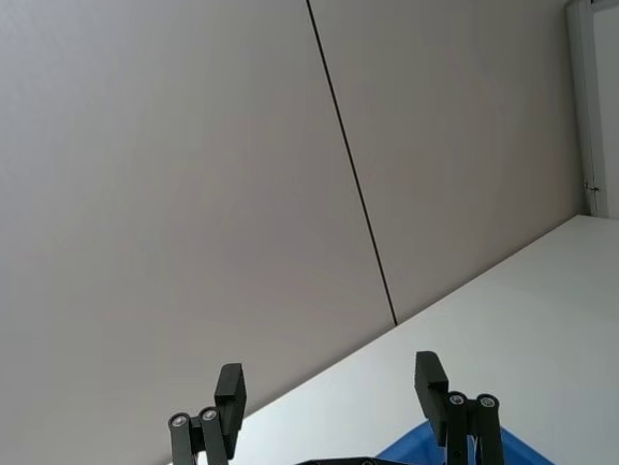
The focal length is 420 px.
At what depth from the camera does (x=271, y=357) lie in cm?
53.7

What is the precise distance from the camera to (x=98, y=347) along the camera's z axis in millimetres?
444

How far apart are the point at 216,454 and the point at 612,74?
76.3 cm

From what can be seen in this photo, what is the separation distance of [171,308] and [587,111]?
0.705m

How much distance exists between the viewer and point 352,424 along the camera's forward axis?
0.463 metres

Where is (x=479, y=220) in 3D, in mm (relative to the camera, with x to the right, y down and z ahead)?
(265, -19, 660)

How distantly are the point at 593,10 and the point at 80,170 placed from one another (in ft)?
2.430

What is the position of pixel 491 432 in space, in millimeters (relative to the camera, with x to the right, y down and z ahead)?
(65, 71, 149)

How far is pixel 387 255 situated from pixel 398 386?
177mm

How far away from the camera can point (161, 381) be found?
47.9cm

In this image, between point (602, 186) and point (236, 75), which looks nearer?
point (236, 75)

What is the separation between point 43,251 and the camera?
0.407m

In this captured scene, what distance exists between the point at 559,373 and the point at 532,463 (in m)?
0.188

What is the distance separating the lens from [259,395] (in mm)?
536

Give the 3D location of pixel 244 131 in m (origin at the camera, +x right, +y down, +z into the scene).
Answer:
(-0.074, -0.114, 0.477)

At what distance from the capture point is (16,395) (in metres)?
0.416

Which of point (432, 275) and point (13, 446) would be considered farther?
point (432, 275)

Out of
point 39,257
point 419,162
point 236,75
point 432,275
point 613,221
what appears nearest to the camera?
point 39,257

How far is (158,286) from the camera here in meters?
0.462

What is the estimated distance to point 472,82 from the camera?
0.609 meters

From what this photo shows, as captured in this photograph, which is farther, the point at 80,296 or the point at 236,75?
the point at 236,75

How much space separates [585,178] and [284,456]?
667 mm

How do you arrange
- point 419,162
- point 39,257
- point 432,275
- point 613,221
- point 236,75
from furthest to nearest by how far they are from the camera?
point 613,221 > point 432,275 > point 419,162 > point 236,75 > point 39,257
